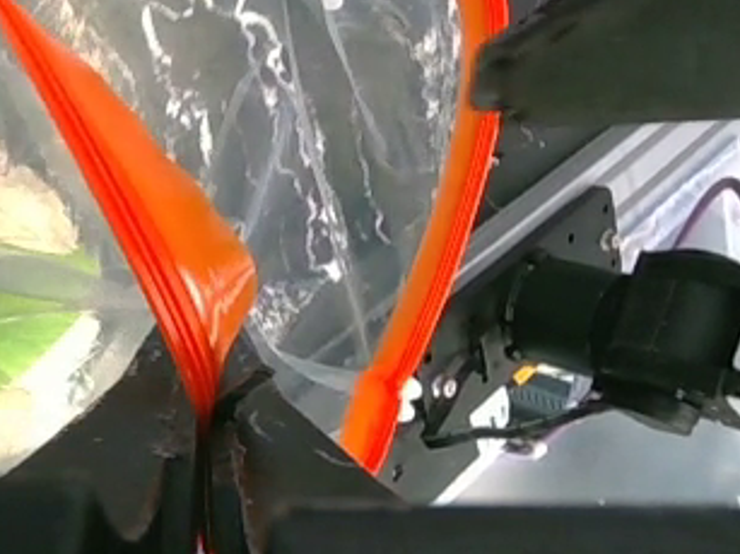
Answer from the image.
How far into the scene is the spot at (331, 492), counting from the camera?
0.081 meters
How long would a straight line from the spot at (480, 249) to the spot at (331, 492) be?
0.482 meters
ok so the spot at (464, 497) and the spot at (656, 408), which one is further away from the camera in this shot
The spot at (464, 497)
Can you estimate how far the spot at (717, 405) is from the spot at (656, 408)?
0.030 meters
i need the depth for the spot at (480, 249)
0.557 meters
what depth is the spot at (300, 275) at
0.445 meters
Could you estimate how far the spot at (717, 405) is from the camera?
0.471 meters
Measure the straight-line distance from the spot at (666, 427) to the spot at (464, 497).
0.140 meters
